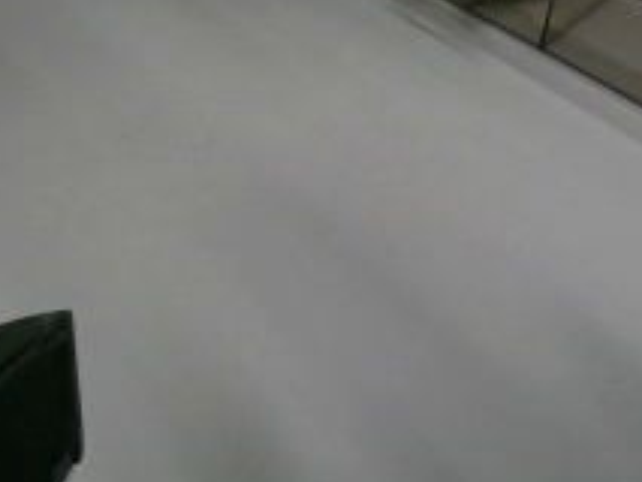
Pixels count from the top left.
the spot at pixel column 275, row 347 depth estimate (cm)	16
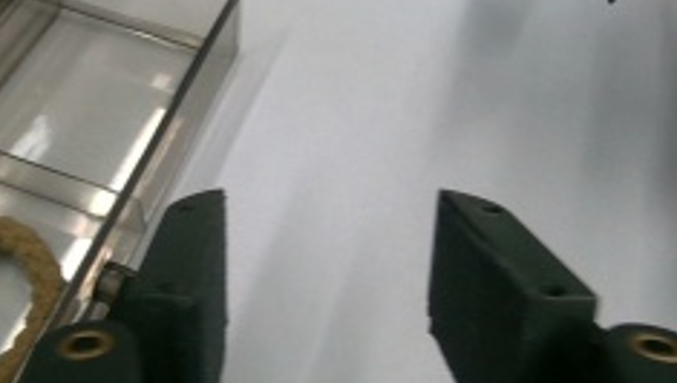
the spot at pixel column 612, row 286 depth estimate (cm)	19
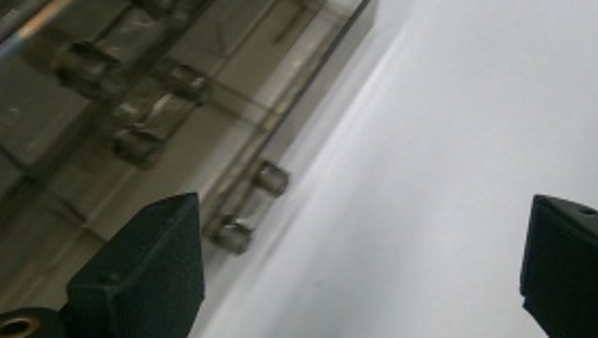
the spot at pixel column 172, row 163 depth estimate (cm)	19
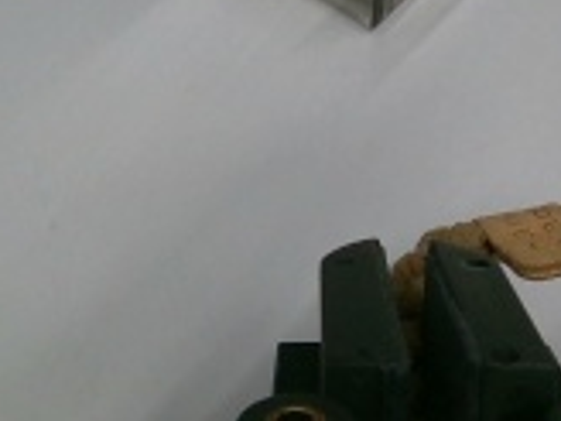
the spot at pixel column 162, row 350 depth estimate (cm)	17
